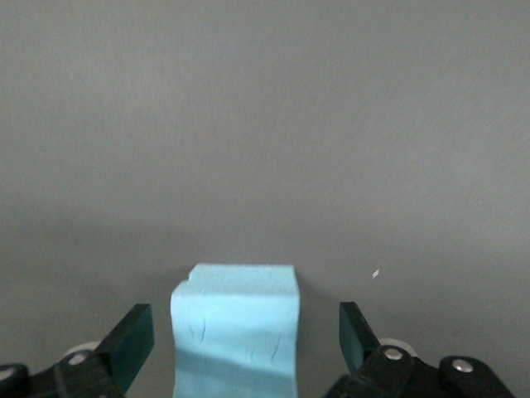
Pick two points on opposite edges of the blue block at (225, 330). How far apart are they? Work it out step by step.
True size ≈ 6.0 cm
Endpoints: (173, 330), (296, 330)
Apparent size = 296 - 173 = 123 px
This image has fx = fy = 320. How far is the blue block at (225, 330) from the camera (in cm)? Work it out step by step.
Distance from the camera = focal length × true size / apparent size = 320 × 6.0 / 123 = 15.6 cm
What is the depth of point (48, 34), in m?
0.193
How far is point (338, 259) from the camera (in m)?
0.193
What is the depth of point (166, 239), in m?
0.195
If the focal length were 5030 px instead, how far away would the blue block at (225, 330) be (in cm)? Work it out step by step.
Distance from the camera = focal length × true size / apparent size = 5030 × 6.0 / 123 = 245.4 cm
